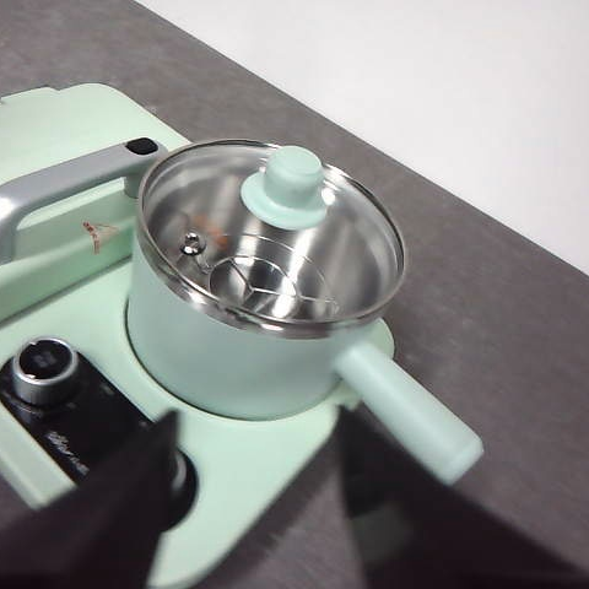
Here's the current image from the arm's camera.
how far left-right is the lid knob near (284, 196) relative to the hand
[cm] 1.4 cm right
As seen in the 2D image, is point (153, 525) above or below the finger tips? below
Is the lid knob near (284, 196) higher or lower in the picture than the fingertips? higher
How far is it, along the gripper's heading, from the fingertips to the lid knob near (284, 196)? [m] 0.183 m
